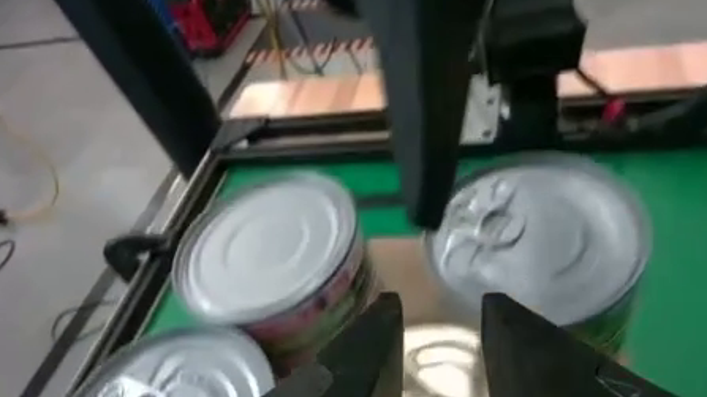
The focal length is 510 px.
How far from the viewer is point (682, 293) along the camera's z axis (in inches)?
14.22

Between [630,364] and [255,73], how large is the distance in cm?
227.9

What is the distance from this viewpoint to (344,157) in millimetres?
568

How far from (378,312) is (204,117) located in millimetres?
1016

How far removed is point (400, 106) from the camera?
10.3 cm

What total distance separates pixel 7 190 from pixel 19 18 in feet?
7.08

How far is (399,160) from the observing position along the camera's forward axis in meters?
0.10

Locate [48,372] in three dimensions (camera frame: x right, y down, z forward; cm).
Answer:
(-93.8, 53.9, 162.5)

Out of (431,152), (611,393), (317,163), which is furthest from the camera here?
(317,163)

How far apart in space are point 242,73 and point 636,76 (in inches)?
84.30

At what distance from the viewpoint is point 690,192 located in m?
0.42

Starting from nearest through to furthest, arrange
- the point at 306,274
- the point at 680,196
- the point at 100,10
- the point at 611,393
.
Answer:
1. the point at 611,393
2. the point at 306,274
3. the point at 680,196
4. the point at 100,10

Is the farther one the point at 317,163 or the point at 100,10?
the point at 100,10

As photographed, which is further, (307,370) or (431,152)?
(431,152)

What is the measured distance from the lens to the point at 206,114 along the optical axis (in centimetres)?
105.3

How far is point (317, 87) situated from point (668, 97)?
16.48 inches

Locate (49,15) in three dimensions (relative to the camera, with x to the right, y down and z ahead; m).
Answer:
(-2.127, -1.287, 3.837)

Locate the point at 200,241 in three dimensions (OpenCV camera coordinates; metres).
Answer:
(-0.069, 0.020, 0.239)

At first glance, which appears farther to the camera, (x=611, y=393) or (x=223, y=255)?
(x=223, y=255)

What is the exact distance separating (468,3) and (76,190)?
245.5cm

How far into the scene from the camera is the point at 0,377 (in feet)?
5.47

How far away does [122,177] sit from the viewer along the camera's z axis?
2.24m

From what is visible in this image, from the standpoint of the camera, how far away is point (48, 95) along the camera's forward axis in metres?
2.96
